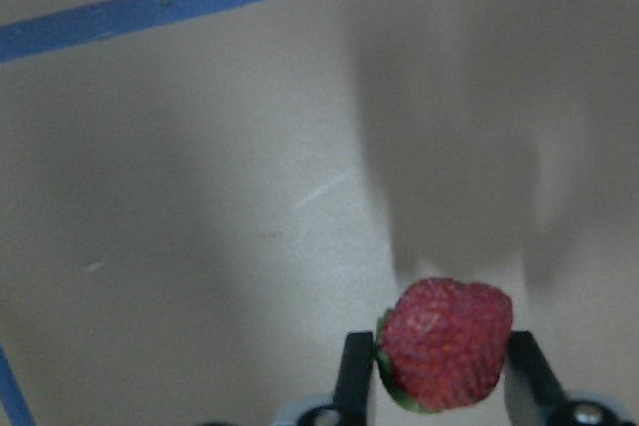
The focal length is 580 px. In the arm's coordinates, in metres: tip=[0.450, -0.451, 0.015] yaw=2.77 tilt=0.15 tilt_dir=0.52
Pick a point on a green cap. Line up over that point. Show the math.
Green cap: pixel (396, 388)
Where the gripper would land: (438, 367)
Gap right in the picture: about -0.010 m
Gap up in the picture: about 0.005 m, after correcting for the viewing angle (in raw pixels, the point is below the landing spot)
Picture right, in the arm's axes = (cos(yaw), sin(yaw)) = (cos(2.77), sin(2.77)) = (-0.932, 0.363)
Picture up, in the arm's axes = (-sin(yaw), cos(yaw)) = (-0.363, -0.932)
Move = gap right * picture right + gap up * picture up = -0.010 * (-0.932, 0.363) + 0.005 * (-0.363, -0.932) = (0.008, -0.008) m
New position = tip + move = (0.450, -0.451) + (0.008, -0.008) = (0.458, -0.459) m
Distance to move = sqrt(0.008^2 + (-0.008)^2) = 0.011 m
Lined up to begin with (within 0.02 m)? 0.011 < 0.02, so yes
